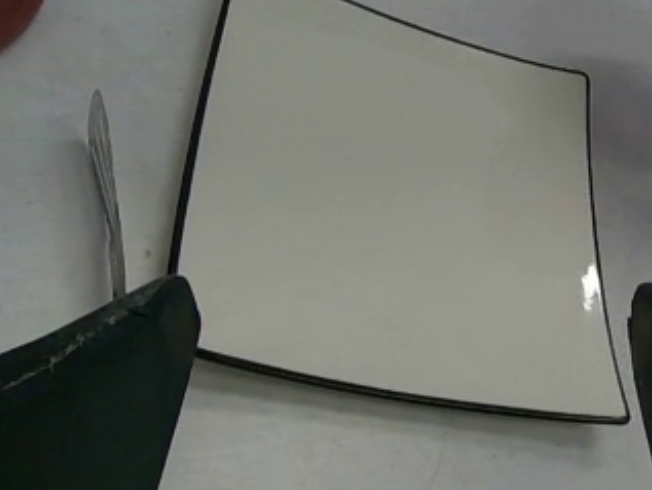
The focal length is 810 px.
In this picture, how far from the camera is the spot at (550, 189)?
42.3 centimetres.
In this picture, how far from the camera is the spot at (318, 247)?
35.9 centimetres.
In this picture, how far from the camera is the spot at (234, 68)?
38.4 centimetres.
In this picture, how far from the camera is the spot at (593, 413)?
36.0 centimetres.
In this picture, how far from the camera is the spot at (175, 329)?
14.8 centimetres.
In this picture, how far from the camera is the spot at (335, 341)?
33.9 centimetres.
